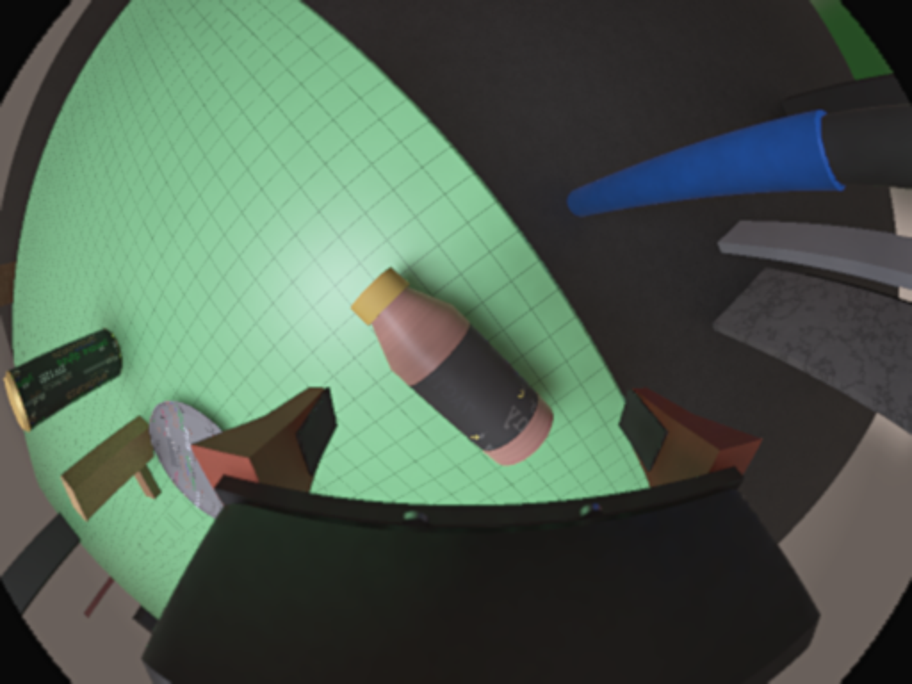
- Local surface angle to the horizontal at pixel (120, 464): 90°
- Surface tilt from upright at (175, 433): 90°
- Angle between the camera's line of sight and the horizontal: 73°
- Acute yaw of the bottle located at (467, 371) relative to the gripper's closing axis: 45°
